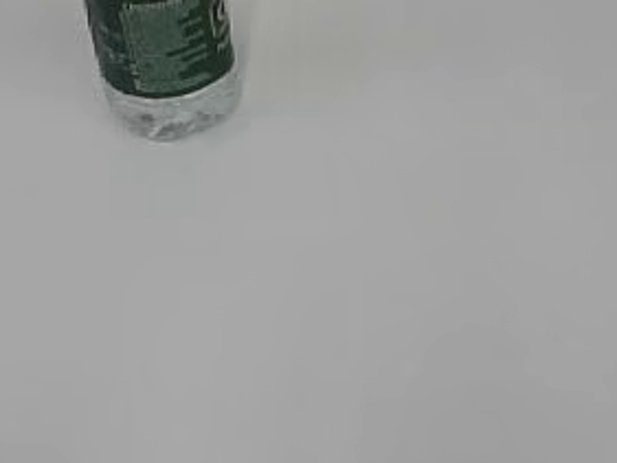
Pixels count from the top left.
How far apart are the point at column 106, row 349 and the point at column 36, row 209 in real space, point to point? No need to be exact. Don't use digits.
eight centimetres

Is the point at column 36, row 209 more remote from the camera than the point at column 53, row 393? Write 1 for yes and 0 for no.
1

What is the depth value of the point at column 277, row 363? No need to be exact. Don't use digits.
forty centimetres

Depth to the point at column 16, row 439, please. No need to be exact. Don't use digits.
thirty-eight centimetres

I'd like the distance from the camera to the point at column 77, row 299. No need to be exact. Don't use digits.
forty-three centimetres

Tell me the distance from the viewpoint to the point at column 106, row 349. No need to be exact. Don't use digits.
forty-one centimetres

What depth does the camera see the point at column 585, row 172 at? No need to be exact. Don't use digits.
forty-six centimetres

